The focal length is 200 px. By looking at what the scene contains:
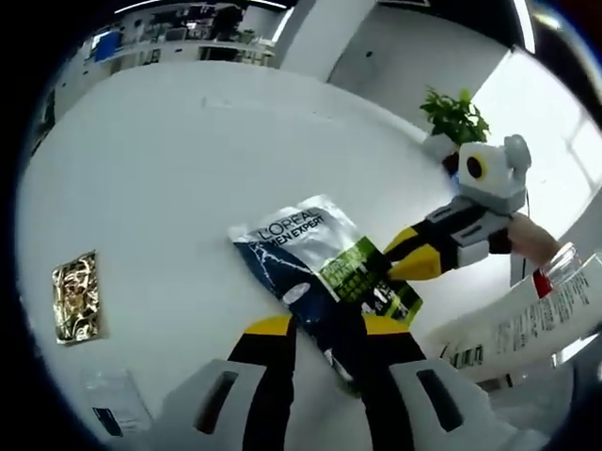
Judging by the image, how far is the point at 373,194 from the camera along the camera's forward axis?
270 millimetres

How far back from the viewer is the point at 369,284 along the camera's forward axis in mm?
166

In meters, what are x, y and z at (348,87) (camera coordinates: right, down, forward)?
(0.405, -2.138, 2.379)

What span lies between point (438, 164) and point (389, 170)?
0.54 m

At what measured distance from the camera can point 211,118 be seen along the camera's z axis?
22.2 centimetres

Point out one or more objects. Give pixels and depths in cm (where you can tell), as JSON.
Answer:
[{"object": "potted plant", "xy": [456, 117], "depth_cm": 59.0}, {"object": "printed white tube", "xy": [536, 315]}, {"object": "white bench", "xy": [169, 160], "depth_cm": 15.1}, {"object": "clear-wrapped card", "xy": [113, 409]}, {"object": "small gold packet", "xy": [75, 297]}]

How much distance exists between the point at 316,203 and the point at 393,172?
0.23 metres

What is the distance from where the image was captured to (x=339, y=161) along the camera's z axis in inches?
11.21

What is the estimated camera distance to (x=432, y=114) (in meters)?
0.65

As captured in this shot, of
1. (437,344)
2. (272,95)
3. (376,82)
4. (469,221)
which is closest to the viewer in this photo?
(437,344)

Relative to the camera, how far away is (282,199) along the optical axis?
0.610 ft

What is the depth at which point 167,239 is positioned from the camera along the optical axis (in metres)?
0.11

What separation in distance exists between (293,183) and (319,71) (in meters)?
2.76

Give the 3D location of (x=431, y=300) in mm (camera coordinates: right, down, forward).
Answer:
(126, 78, 194)

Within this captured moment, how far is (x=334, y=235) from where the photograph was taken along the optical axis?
7.34 inches

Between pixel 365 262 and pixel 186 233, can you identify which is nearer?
pixel 186 233

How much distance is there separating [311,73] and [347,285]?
2.82m

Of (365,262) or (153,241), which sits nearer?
(153,241)
